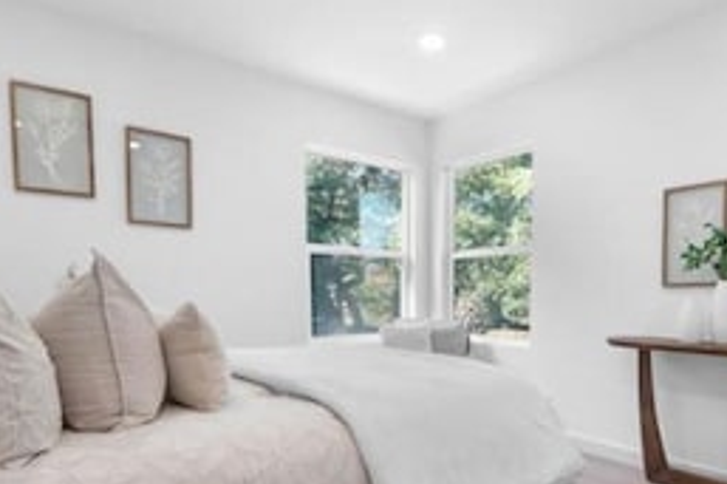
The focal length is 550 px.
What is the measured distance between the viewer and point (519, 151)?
12.7 feet

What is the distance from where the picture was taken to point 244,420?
146cm

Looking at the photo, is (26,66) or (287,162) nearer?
(26,66)

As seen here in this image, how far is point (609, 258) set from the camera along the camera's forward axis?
10.5ft

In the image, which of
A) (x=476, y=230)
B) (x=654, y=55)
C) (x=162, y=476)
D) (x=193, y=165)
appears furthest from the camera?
(x=476, y=230)

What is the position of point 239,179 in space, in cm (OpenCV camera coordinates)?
(-71, -34, 381)

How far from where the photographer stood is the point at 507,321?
396 centimetres

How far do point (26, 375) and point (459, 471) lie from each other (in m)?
1.11

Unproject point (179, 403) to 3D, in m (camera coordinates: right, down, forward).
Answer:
(-0.50, 0.49, 1.67)

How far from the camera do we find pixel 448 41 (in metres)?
3.35

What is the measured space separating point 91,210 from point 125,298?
1950 mm

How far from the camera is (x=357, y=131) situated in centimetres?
433

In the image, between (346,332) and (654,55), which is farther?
(346,332)

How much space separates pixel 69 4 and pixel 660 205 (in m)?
3.25

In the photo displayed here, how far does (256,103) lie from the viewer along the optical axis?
3.91 m

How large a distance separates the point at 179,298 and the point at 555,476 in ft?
8.21

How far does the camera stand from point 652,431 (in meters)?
2.64

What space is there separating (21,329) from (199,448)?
0.47 metres

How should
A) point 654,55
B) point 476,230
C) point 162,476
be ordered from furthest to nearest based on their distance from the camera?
1. point 476,230
2. point 654,55
3. point 162,476

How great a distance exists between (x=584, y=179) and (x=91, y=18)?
2877 millimetres

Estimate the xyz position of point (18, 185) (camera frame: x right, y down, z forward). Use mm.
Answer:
(-1646, -222, 3169)

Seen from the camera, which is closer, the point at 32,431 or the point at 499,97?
the point at 32,431

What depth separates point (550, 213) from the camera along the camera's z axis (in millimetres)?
3599
